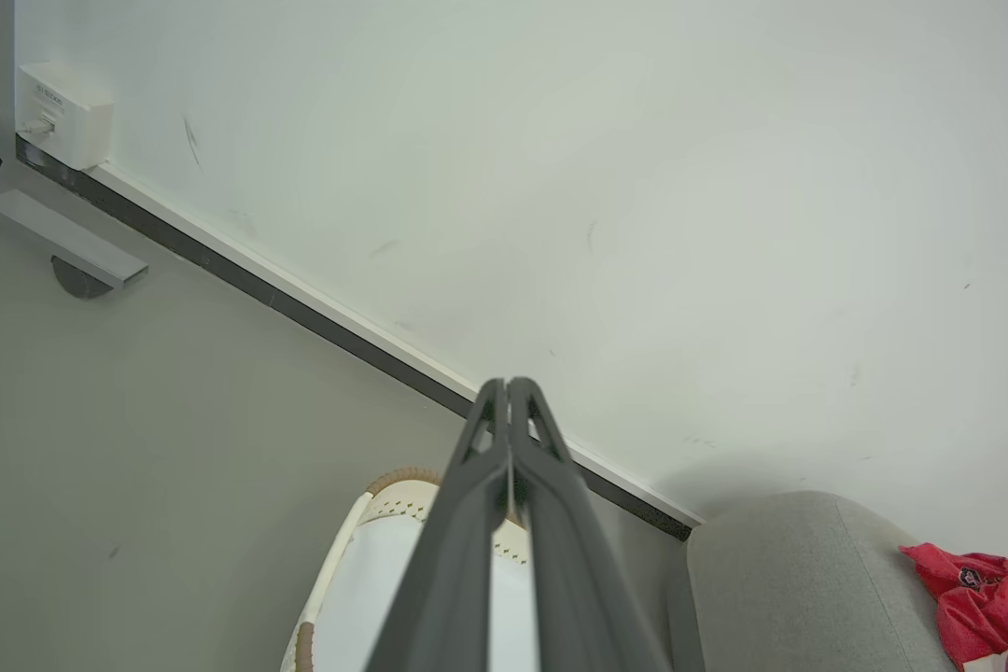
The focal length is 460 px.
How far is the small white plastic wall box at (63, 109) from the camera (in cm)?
53.9
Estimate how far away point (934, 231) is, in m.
0.493
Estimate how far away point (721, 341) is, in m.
0.614
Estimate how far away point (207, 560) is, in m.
0.433
